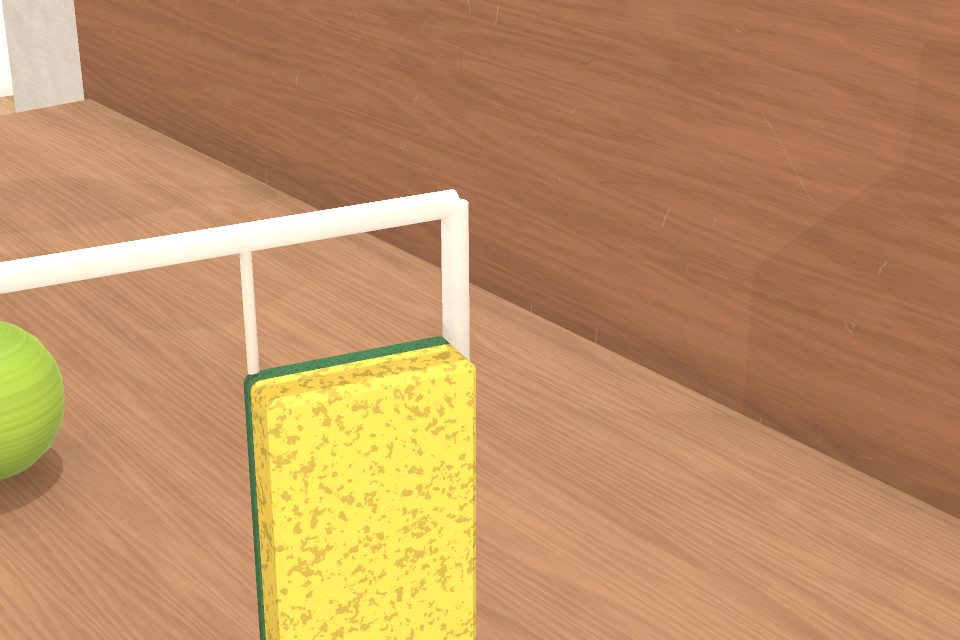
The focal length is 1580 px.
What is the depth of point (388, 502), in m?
0.51
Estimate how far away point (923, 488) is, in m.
0.72
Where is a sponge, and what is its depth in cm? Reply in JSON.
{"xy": [365, 495], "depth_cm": 50.0}
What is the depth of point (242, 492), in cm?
73.7
